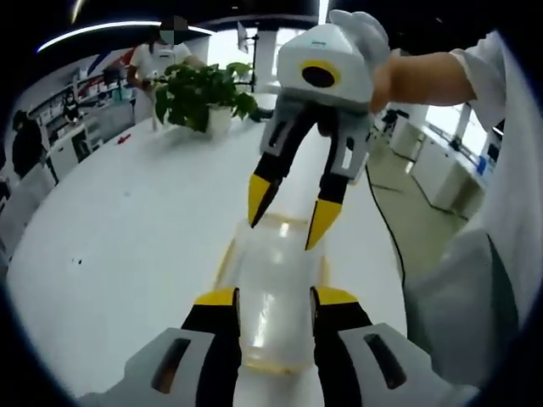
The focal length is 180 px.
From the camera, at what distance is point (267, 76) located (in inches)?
142.56

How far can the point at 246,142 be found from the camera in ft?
1.866

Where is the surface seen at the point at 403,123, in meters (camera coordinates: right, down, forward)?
(2.383, -1.509, 2.486)

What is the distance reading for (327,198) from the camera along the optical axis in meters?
0.146

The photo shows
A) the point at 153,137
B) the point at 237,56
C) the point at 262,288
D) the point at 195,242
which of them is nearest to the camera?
the point at 262,288

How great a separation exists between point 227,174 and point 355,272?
0.348 meters

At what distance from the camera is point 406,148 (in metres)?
2.716

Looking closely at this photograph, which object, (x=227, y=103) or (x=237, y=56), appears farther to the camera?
(x=237, y=56)

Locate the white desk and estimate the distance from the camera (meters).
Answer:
(127,246), 0.236 meters

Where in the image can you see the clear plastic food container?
[271, 297]

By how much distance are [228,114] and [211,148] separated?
0.127 meters

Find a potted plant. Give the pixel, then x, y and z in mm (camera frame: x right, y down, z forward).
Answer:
(204, 97), at (-219, -324, 449)

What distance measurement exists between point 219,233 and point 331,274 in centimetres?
19.3

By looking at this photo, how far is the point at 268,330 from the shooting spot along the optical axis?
0.602ft

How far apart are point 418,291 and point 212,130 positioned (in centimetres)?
69.0

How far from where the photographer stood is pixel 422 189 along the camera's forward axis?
2.096m

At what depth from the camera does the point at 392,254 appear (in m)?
0.283

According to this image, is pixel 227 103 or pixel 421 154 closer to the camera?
pixel 227 103

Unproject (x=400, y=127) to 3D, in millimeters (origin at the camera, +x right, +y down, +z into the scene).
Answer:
(2369, -1450, 2576)

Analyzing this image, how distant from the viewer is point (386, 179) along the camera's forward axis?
2.149 m
